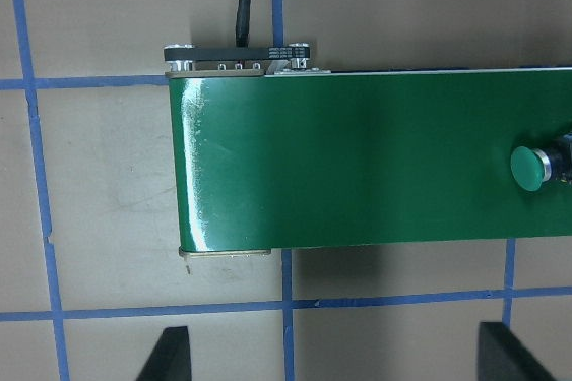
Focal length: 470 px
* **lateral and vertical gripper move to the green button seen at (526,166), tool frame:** Right: 18 cm, up: 3 cm
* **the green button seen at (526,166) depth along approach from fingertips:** 25 cm
